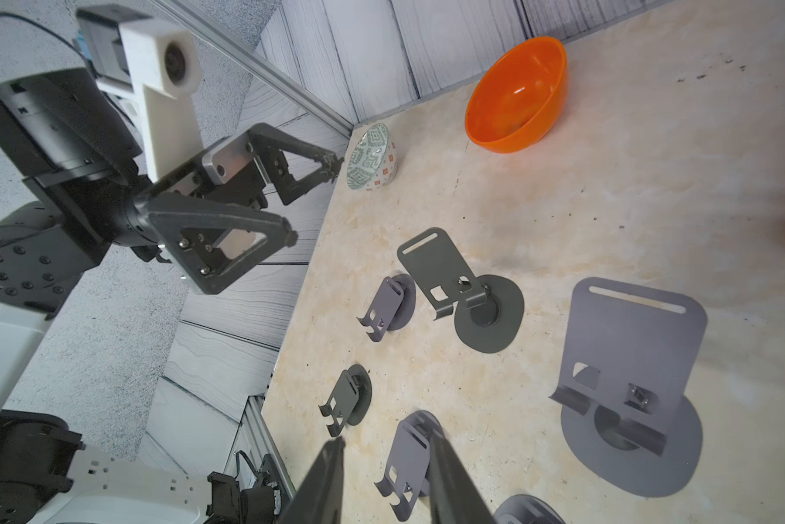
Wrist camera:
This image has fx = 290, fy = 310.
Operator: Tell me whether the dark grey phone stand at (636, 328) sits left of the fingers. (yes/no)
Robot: No.
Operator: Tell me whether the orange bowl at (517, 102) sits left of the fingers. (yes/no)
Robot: No.
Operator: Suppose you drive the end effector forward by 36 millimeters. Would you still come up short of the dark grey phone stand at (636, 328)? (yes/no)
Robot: Yes.
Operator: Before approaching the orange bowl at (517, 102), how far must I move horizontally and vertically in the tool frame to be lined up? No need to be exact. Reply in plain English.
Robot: In gripper coordinates, pointing the fingers straight at the orange bowl at (517, 102) calls for a shift of 0.15 meters to the right and 0.11 meters up.
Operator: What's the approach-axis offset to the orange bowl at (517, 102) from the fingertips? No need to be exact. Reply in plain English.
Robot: Along where the gripper points, the separation between its tips and the orange bowl at (517, 102) is 0.34 meters.
